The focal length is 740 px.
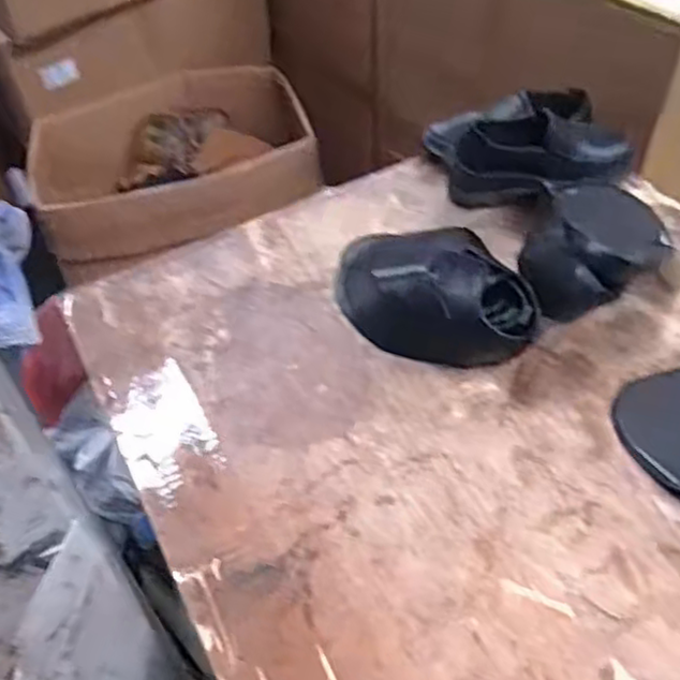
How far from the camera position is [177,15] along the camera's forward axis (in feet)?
5.41

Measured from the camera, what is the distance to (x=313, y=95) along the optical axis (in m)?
1.66

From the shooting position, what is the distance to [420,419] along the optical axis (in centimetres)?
85.0

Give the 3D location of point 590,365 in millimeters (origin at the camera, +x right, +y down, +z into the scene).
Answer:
(285, 29, 880)

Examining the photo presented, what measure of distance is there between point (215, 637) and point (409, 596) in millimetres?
188

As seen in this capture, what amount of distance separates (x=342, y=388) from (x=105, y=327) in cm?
31.7

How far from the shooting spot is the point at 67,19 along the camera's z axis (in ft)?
4.94

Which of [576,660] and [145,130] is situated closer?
[576,660]

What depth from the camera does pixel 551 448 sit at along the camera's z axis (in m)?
0.82

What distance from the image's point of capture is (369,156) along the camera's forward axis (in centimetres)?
164.0

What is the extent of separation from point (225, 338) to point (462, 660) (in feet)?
1.51

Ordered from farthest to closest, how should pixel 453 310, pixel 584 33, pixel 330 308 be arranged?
pixel 584 33
pixel 330 308
pixel 453 310

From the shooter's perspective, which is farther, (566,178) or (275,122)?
(275,122)

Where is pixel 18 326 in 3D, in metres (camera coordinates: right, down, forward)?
(-0.296, -0.012, 0.654)

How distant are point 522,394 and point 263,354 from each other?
0.31m

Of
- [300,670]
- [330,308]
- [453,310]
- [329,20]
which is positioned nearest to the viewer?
[300,670]

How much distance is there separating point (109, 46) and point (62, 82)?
13.2cm

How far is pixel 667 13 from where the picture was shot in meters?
1.05

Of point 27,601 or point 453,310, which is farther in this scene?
point 453,310

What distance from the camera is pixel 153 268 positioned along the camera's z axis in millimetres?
997

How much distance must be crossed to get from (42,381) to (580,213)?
1.09 m

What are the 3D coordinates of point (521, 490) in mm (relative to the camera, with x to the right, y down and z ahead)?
(187, 157, 793)

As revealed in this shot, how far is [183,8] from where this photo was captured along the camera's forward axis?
1.65 m
